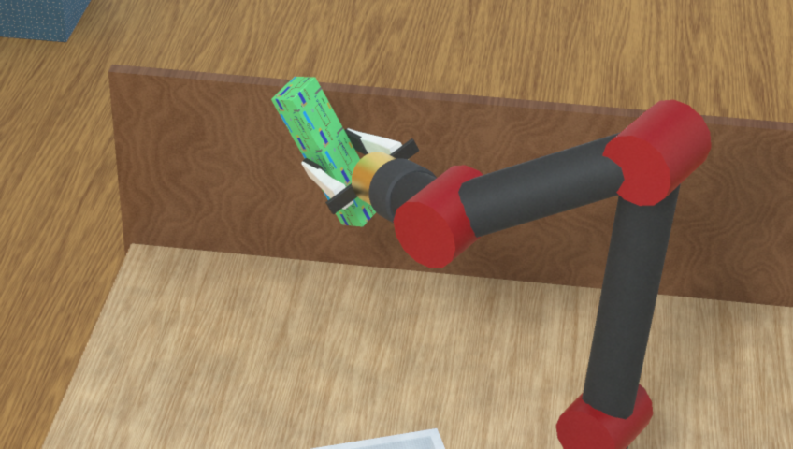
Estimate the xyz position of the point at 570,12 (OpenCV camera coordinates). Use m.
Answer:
(0.503, -0.611, 5.018)

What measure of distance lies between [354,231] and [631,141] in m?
0.799

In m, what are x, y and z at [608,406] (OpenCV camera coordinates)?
(0.236, 0.202, 1.937)

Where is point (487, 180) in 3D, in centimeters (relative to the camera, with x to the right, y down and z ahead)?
(9.4, -4.6, 179.3)

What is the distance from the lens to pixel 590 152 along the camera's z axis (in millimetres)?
1756

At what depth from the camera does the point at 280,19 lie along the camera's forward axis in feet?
16.262

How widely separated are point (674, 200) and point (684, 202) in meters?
0.587

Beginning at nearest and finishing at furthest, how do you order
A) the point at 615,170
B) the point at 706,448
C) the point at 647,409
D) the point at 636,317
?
1. the point at 615,170
2. the point at 636,317
3. the point at 647,409
4. the point at 706,448

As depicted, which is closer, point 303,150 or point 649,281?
point 649,281

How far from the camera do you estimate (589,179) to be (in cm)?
175.2

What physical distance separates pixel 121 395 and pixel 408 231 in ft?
2.023

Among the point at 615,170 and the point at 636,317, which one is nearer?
the point at 615,170

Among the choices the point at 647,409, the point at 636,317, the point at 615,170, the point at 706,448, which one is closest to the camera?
the point at 615,170

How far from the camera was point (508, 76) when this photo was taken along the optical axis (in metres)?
4.722

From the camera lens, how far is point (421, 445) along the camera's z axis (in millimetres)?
1887

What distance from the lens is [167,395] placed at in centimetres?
225.8

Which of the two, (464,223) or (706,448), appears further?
(706,448)

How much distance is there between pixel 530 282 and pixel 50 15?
2.660 metres

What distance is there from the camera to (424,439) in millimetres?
1882

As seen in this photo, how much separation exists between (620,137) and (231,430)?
2.407 ft

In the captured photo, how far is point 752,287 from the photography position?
7.938 feet

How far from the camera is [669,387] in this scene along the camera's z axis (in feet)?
7.502

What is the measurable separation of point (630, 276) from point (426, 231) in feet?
0.725
